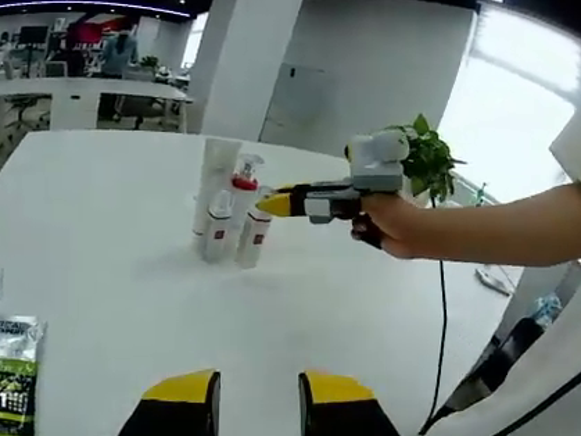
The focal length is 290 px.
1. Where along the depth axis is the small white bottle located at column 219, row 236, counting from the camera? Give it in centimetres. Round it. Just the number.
43
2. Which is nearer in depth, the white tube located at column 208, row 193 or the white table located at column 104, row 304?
white table
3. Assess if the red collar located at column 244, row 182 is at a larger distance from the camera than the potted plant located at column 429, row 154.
no
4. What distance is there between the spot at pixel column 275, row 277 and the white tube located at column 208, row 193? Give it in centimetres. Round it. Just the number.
17
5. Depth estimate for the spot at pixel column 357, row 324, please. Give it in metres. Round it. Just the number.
0.43
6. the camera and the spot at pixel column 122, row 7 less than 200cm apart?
no
